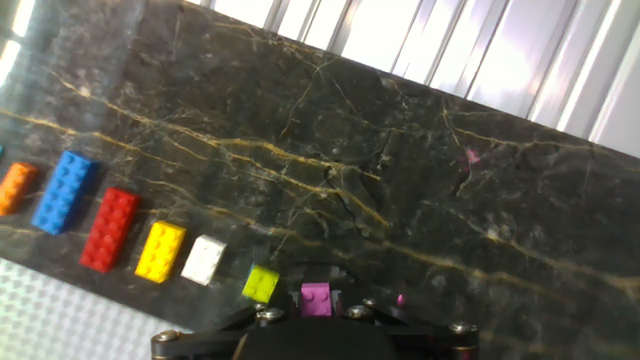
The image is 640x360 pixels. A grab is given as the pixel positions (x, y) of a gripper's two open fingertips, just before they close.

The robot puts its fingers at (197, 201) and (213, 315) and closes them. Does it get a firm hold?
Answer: Yes

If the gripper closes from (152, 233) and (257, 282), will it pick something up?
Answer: No

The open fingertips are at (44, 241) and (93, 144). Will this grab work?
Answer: Yes

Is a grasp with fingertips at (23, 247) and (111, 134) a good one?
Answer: Yes

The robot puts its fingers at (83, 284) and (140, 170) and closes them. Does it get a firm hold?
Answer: Yes

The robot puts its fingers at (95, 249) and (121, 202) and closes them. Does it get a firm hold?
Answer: No

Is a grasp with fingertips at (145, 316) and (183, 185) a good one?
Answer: Yes

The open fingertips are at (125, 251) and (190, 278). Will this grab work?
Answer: No

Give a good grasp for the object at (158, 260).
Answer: [[143, 284], [183, 215]]

